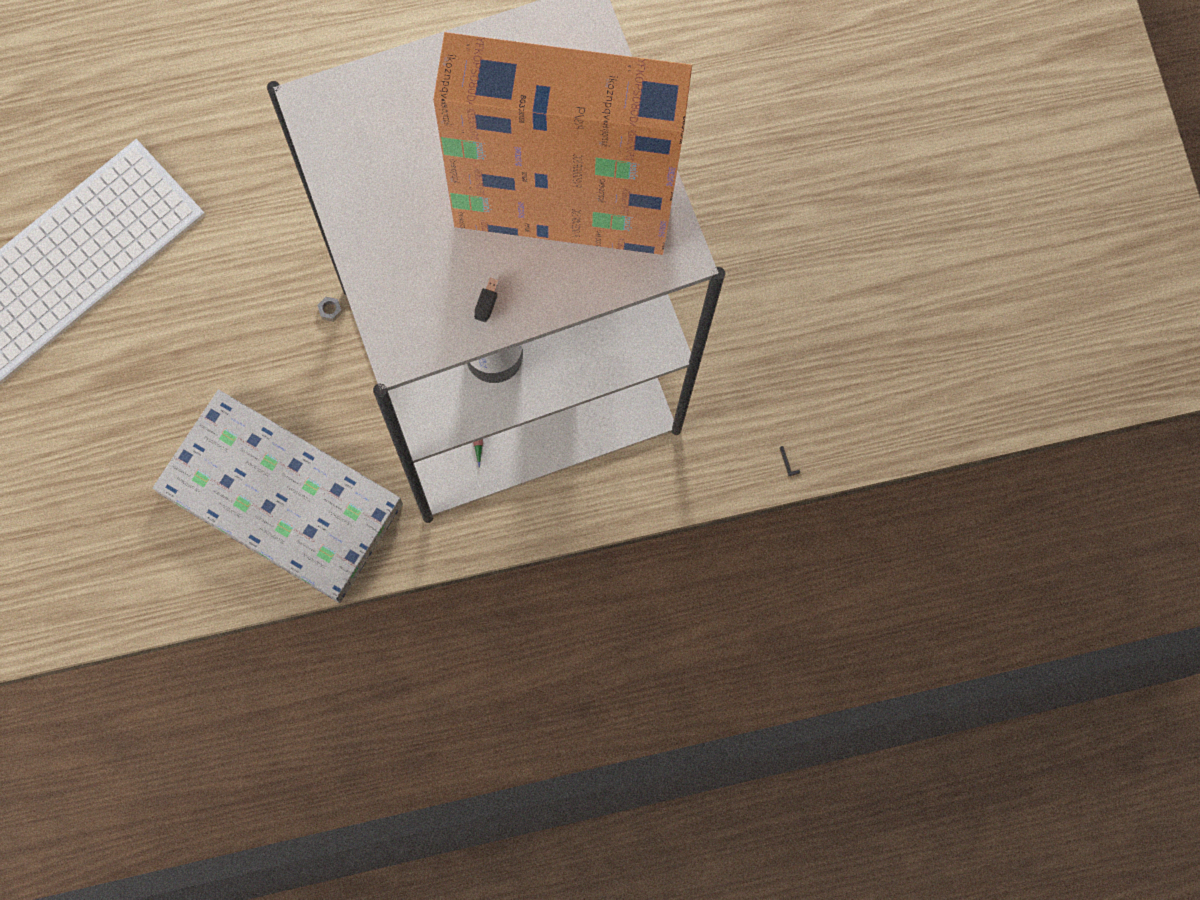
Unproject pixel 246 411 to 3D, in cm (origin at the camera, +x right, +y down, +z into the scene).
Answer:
(-41.7, -4.5, 217.0)

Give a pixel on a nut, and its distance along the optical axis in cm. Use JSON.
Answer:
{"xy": [324, 304], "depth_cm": 223.4}

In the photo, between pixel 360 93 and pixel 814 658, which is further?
pixel 814 658

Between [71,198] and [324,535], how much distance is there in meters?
0.532

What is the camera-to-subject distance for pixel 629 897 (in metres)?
2.681

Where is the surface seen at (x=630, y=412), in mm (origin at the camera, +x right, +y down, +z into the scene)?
(37, -45, 2210)

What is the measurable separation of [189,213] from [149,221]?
49mm

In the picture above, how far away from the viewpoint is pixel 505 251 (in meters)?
1.631

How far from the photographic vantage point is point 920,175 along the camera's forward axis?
2.297 m

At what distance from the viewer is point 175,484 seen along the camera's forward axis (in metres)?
2.149

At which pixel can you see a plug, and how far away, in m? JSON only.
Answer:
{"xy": [486, 301], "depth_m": 1.607}

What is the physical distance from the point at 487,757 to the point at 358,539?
0.689 m

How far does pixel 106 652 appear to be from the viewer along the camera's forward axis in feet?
7.035

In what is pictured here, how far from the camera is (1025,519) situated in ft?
9.245

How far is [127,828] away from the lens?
268.7cm

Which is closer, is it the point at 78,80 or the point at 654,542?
the point at 78,80

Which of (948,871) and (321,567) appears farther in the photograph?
(948,871)

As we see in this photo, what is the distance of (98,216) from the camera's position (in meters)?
2.244

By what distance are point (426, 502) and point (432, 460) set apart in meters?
0.120
